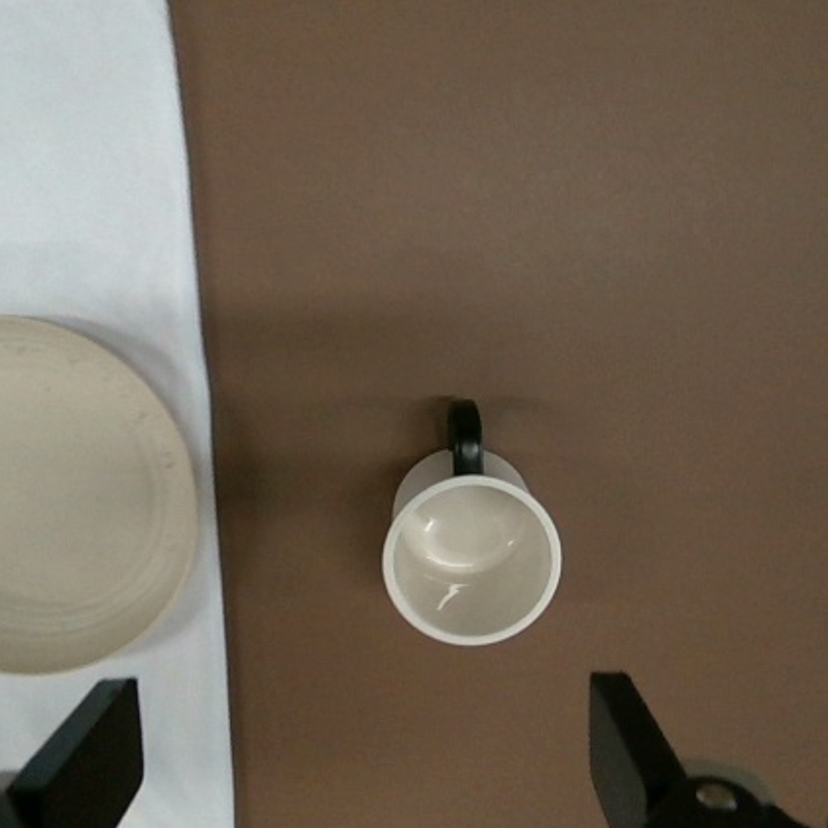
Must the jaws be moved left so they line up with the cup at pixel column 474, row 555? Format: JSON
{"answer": false}
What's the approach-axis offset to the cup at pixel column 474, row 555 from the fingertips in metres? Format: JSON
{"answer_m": 0.301}
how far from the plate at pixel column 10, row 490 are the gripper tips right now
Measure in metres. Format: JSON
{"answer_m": 0.372}
